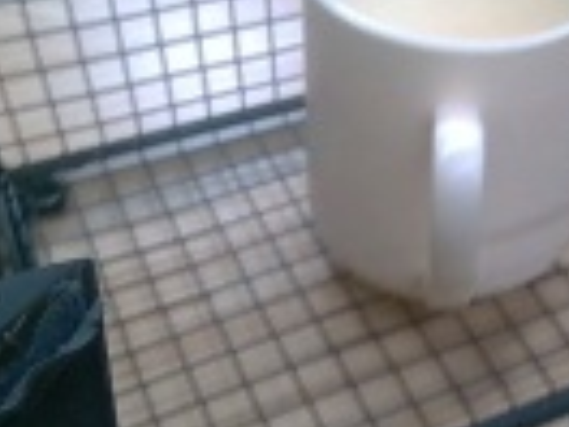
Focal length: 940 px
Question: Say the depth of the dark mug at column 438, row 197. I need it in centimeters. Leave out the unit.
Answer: Dark mug not found.

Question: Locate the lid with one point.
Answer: No lid in view.

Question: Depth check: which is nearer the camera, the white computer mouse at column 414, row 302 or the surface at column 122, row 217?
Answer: White computer mouse not found.

